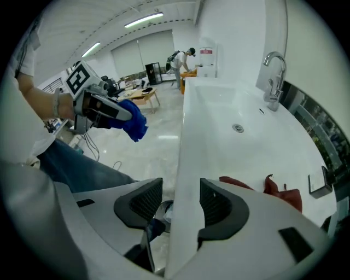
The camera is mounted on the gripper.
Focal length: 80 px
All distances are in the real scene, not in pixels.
### Now find how far pixel (241, 150) is from pixel (225, 192).
Straight-line distance, pixel (225, 192) to pixel (241, 150): 327 mm.

### I'd like to know the distance between pixel (118, 147) and pixel (163, 166).
Pixel (118, 147) and pixel (163, 166) sit about 921 mm from each other.

### What distance is pixel (225, 192) from the camera at?
The z-distance from the camera to pixel (225, 192) is 64 mm.

### depth of pixel (147, 142)
The distance between the lens and pixel (147, 142) is 1229 mm.

### Determine whether pixel (118, 147) is positioned at a distance of less than 2400 mm from the camera. Answer yes or no.
Yes

